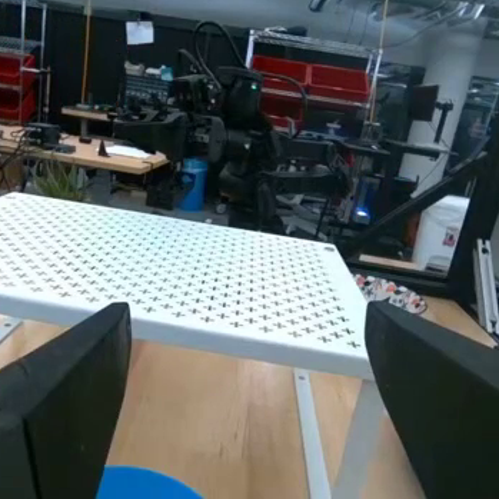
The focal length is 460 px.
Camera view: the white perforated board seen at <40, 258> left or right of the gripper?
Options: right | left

left

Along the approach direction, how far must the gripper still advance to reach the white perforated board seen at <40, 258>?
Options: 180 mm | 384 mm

180 mm

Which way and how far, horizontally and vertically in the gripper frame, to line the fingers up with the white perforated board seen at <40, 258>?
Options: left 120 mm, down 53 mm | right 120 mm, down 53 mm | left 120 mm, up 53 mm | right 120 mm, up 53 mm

left 120 mm, down 53 mm

